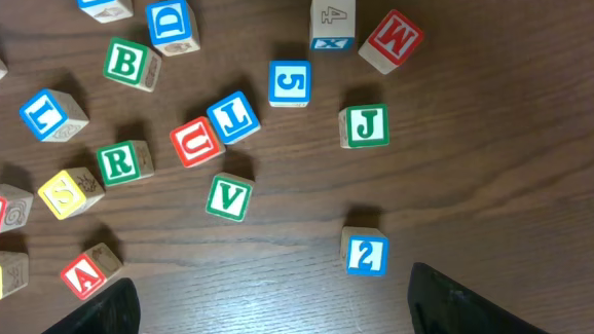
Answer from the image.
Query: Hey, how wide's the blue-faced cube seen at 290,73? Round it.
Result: About 3cm, judging by the image.
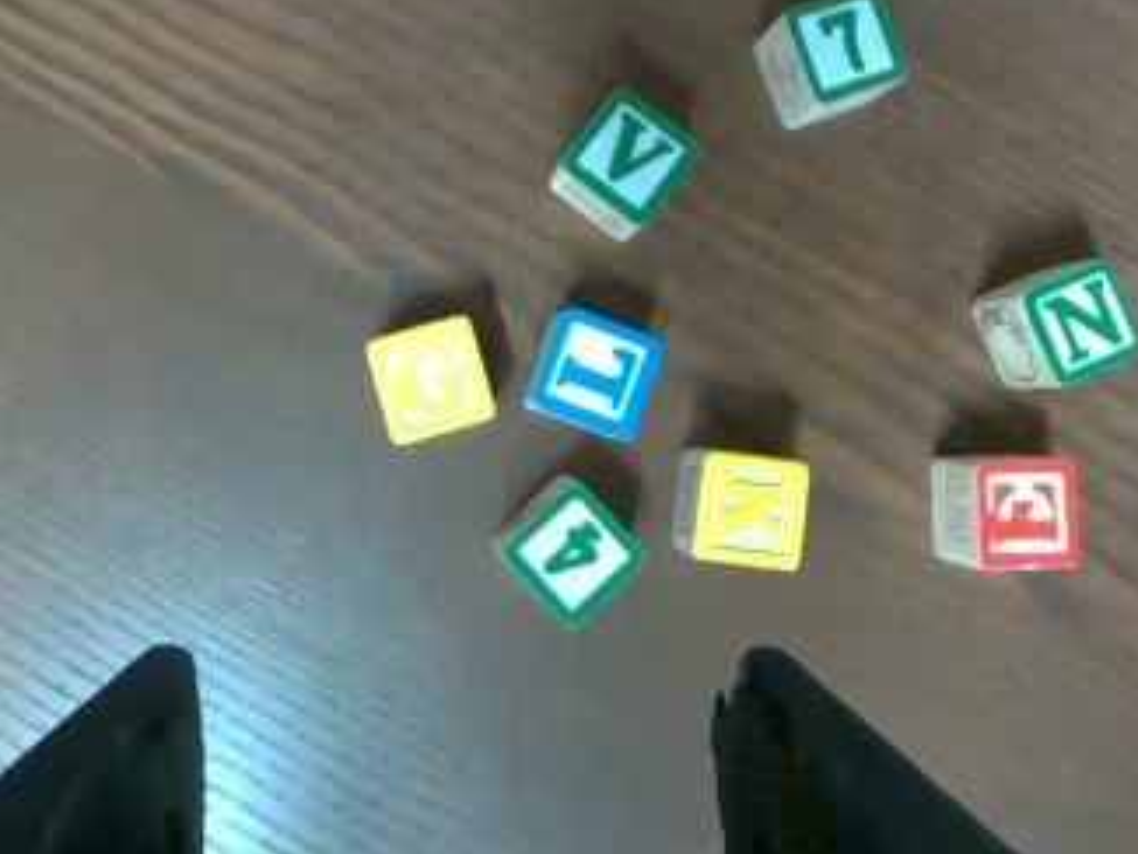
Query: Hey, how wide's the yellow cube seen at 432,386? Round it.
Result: About 3cm, judging by the image.
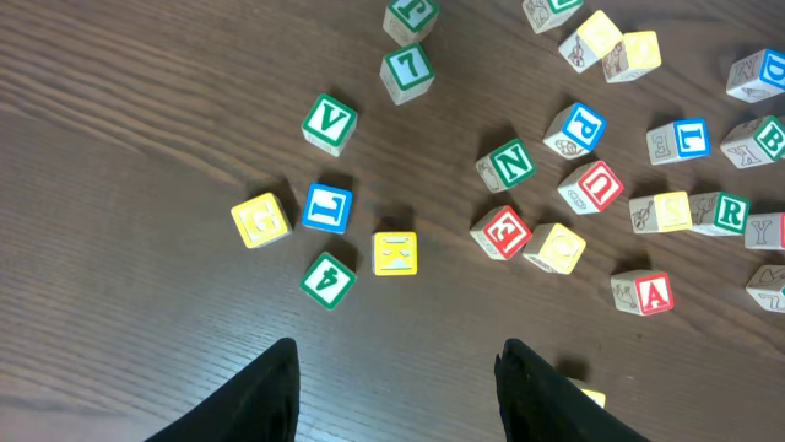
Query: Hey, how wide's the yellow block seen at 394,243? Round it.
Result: About 3cm, judging by the image.
